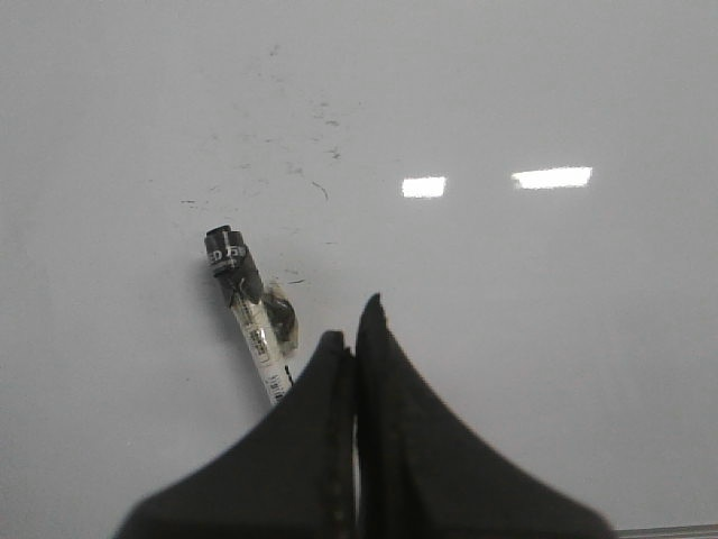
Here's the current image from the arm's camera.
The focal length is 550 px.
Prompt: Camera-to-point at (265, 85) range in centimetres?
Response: 31 centimeters

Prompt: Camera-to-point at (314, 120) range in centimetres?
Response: 31 centimeters

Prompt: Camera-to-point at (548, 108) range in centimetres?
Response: 31 centimeters

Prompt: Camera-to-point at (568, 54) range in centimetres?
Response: 31 centimeters

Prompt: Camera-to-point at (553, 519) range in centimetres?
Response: 6 centimeters

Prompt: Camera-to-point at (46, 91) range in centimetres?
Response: 31 centimeters

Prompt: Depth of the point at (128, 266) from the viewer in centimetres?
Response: 31 centimeters

